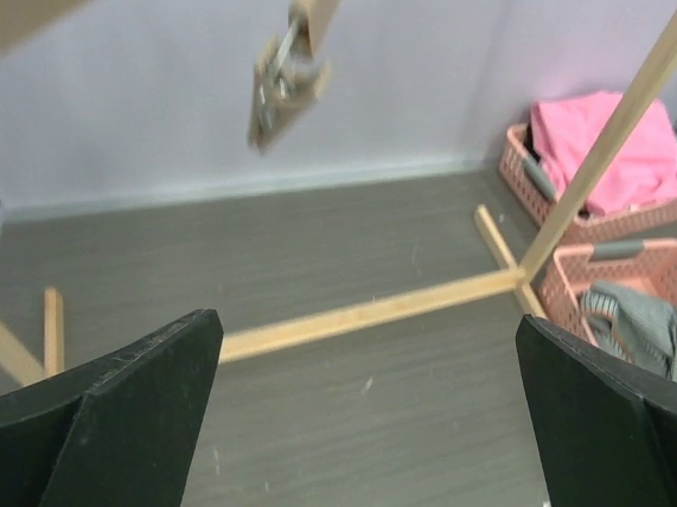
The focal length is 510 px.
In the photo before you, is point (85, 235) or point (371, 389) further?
point (85, 235)

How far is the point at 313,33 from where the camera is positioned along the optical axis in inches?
9.42

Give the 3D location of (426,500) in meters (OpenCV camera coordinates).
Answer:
(0.096, 0.269, 0.545)

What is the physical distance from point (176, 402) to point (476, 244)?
2.275 feet

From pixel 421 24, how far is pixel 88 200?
522mm

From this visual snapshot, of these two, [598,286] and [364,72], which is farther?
[364,72]

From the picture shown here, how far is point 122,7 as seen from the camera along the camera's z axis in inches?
22.34

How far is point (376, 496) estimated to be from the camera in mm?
545

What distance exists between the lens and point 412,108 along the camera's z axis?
2.504ft

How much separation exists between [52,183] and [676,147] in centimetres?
93.2

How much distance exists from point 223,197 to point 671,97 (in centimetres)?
79.3

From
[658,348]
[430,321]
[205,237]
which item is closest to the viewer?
[658,348]

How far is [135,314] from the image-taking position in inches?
25.79

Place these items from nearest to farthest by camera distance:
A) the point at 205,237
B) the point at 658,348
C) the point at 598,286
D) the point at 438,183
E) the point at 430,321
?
the point at 658,348 < the point at 598,286 < the point at 430,321 < the point at 205,237 < the point at 438,183

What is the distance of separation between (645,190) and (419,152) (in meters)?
0.351

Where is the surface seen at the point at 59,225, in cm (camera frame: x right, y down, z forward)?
(-38.2, -3.8, 72.9)

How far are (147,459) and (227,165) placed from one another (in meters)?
0.699

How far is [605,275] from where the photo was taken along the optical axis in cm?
71.7

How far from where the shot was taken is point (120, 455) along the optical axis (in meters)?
0.094

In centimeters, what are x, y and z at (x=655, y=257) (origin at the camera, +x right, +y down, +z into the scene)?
(45.4, 0.6, 70.1)

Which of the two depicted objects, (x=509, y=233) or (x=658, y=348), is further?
(x=509, y=233)

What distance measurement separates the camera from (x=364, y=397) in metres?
0.611

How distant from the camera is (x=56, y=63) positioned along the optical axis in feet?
1.972
